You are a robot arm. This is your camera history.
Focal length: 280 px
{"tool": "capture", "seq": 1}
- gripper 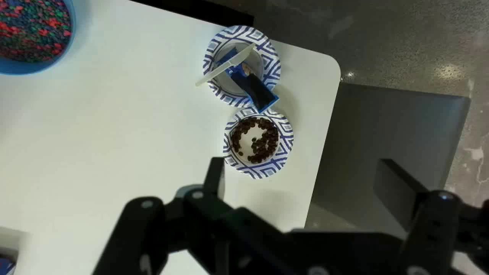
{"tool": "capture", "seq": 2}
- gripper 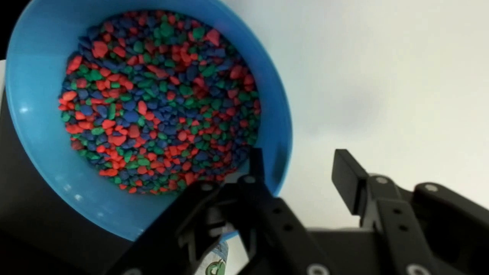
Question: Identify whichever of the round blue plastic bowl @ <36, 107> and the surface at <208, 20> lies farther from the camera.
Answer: The round blue plastic bowl @ <36, 107>.

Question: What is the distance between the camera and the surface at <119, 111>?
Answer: Approx. 20.6 cm.

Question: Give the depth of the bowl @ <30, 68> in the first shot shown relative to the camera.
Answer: Approx. 44.3 cm.

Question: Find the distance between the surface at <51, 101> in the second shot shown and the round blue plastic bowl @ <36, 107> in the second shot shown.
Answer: Approx. 1.0 cm.

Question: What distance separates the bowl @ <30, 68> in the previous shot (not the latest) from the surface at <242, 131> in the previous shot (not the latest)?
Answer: Approx. 36.8 cm.

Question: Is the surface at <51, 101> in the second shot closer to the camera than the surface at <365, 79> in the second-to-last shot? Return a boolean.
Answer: True

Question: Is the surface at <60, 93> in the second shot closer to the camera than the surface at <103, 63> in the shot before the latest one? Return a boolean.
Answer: True

